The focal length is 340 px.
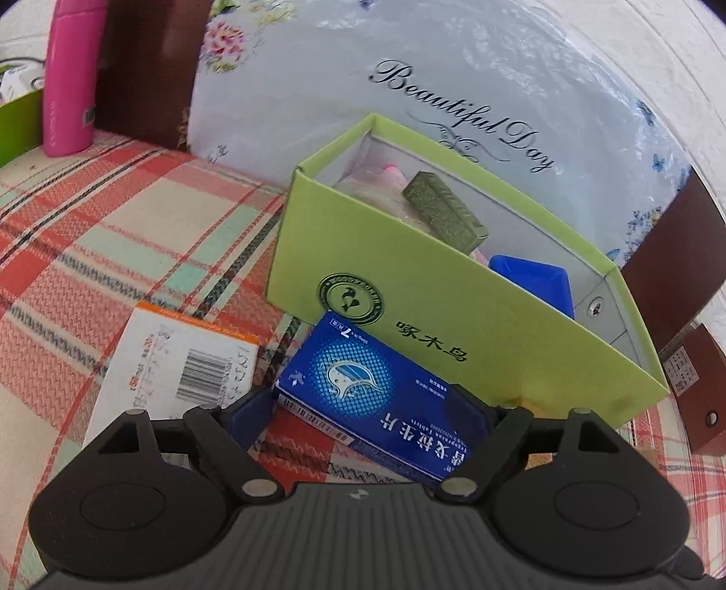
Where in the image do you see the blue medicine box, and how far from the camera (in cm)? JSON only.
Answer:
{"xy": [381, 400], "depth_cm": 16.1}

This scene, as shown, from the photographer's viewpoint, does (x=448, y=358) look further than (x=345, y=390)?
Yes

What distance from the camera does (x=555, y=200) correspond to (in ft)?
0.873

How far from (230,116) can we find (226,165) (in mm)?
52

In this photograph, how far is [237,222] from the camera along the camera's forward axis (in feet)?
0.770

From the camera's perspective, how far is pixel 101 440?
67 mm

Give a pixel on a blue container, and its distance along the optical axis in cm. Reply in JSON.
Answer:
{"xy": [536, 282], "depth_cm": 18.3}

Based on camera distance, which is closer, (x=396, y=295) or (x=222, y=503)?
(x=222, y=503)

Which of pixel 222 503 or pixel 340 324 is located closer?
pixel 222 503

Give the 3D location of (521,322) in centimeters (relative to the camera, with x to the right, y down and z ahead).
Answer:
(8.1, 0.8, 15.3)

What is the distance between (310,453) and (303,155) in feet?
0.814

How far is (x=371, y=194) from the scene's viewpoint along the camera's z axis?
22.1cm

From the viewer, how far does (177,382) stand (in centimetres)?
12.7

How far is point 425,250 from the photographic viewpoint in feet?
0.468

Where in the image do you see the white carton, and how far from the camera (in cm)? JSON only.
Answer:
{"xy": [177, 363], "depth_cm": 13.2}

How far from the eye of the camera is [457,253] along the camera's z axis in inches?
5.48

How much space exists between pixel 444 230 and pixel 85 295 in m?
0.224

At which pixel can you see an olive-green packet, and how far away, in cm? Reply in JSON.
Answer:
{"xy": [445, 211], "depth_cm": 20.3}

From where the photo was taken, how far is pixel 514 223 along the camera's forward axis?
0.892 ft

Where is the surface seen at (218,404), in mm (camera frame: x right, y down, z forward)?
(-59, 41, 130)

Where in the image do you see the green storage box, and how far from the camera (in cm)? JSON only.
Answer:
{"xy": [454, 291], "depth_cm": 15.3}

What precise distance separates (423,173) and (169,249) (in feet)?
0.569
